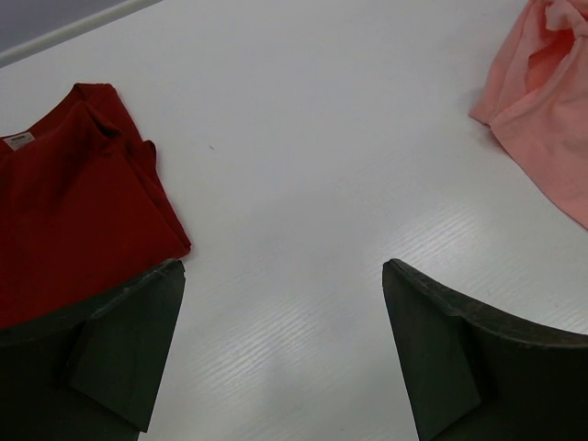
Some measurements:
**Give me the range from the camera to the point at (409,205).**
around 34.3 centimetres

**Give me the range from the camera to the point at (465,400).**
around 7.8 centimetres

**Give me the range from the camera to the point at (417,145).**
around 36.7 centimetres

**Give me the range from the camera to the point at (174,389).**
around 29.5 centimetres

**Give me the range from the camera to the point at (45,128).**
around 39.0 centimetres

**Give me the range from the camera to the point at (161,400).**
around 29.2 centimetres

